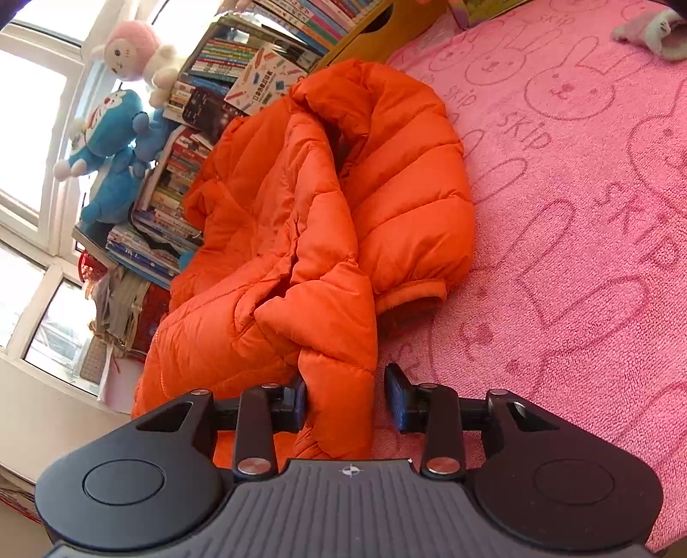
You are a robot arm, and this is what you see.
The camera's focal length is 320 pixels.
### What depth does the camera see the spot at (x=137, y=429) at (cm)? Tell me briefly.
Approximately 6.2 cm.

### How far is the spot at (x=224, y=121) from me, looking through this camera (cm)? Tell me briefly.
About 50.1 cm.

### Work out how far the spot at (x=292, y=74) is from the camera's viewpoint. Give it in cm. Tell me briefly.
Close to 43.0 cm.

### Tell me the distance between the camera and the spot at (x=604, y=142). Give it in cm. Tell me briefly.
Roughly 11.2 cm.

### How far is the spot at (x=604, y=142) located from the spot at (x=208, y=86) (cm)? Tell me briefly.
Somewhere around 62.1 cm.

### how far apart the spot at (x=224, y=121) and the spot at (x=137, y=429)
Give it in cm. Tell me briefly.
approx 59.6 cm

